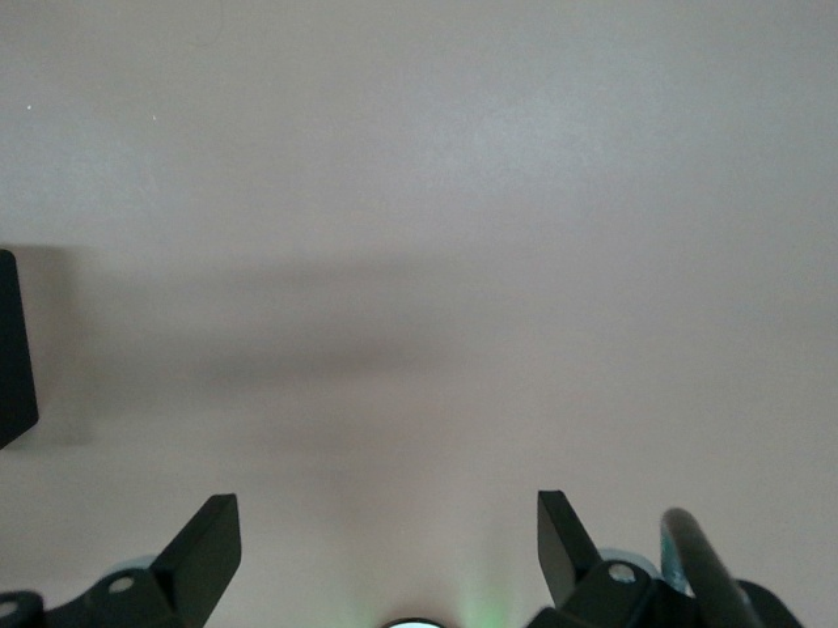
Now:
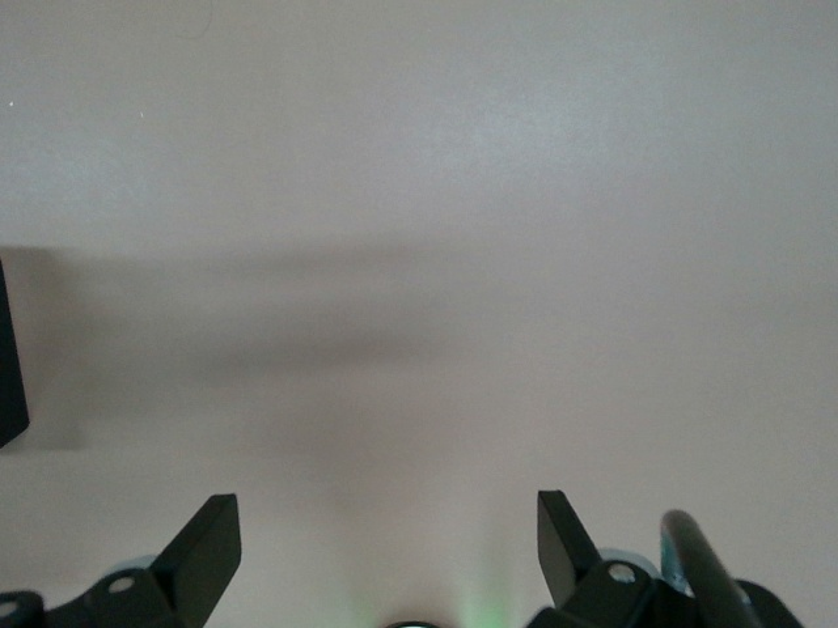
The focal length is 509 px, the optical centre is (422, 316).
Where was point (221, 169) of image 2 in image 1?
[230, 170]
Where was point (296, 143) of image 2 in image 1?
[303, 145]
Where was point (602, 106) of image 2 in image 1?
[598, 111]
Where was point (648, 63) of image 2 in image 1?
[642, 69]
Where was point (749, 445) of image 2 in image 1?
[746, 443]
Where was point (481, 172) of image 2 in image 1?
[481, 173]
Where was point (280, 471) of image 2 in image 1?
[283, 468]
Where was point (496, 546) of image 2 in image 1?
[497, 544]
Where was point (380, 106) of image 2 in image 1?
[384, 110]
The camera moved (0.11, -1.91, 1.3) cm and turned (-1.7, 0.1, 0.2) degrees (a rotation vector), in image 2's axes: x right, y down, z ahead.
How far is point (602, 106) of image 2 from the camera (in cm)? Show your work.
In image 1: (598, 111)
Lens distortion: small
With the camera's turn undone = (598, 111) rotated by (1.7, -0.1, -0.2) degrees = (598, 93)
Shift in y = 93 - 106 = -13 px
Pixels from centre = 93 - 316 = -223 px
Depth = (focal length * move down - pixels from centre * move ahead) / shift = (509 * (-1.91) - (-223) * 1.3) / (-13) = (-972.19 - (-289.9)) / (-13) = -682.29 / (-13) = 52.5 cm
